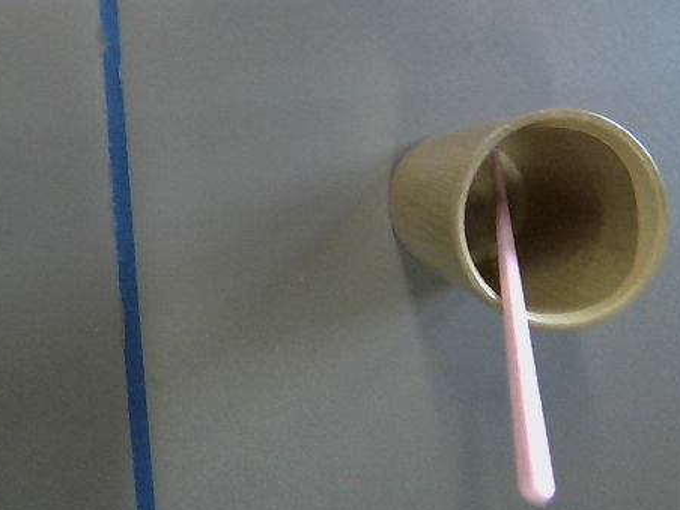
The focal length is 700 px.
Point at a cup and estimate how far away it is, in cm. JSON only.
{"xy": [593, 232], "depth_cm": 30.1}
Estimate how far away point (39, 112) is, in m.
0.378
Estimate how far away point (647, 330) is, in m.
0.384
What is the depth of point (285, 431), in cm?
37.7
